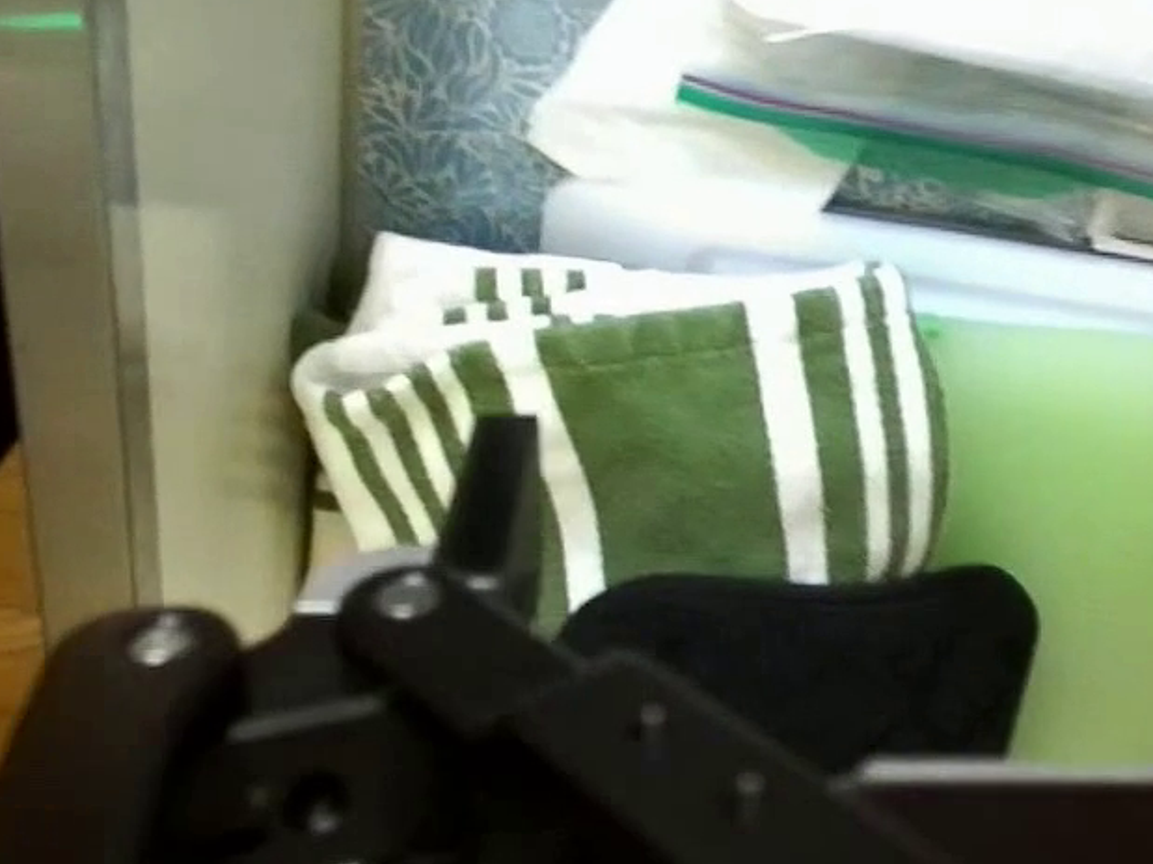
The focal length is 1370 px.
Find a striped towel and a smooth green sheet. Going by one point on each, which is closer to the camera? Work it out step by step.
Striped towel: at (727, 393), depth ≈ 35.3 cm
Smooth green sheet: at (1116, 431), depth ≈ 42.6 cm
Depths: 35.3 < 42.6
Closer to the camera: striped towel
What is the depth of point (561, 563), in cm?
39.5
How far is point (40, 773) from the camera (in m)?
0.093
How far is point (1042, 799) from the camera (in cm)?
9.4
